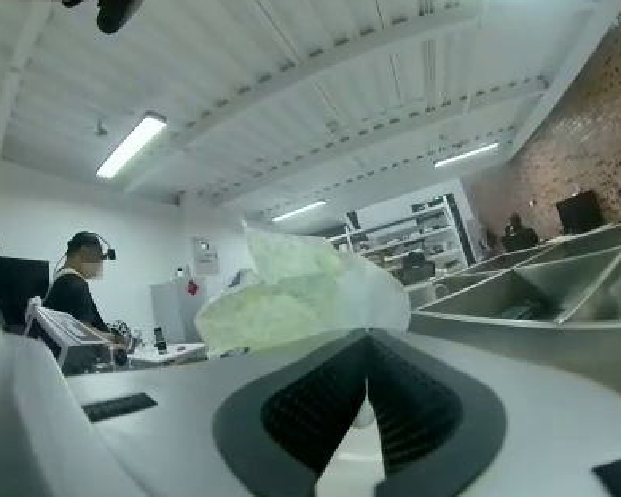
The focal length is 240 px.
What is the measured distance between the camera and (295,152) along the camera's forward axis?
12.405 ft

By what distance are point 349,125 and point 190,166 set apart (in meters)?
2.529

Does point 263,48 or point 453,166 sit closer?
point 263,48

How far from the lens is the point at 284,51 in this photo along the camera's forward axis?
6.502 ft

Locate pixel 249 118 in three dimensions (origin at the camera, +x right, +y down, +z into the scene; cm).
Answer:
(-83.3, -158.6, 284.1)

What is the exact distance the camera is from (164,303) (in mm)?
3444

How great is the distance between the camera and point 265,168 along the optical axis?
4091 mm

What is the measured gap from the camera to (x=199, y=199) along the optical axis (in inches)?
176.01

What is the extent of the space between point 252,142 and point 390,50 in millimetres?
2238

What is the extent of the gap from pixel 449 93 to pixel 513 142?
2.065 m

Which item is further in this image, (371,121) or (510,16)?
(371,121)

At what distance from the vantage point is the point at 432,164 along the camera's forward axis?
3.990m

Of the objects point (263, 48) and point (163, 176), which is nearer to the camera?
point (263, 48)

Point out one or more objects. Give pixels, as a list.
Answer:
- pack [284,290]

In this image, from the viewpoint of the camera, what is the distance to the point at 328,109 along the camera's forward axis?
2.877m

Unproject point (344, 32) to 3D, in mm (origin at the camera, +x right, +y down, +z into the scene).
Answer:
(217, -2065, 1795)

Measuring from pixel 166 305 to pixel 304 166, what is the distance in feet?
9.823

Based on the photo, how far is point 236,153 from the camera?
3.535m
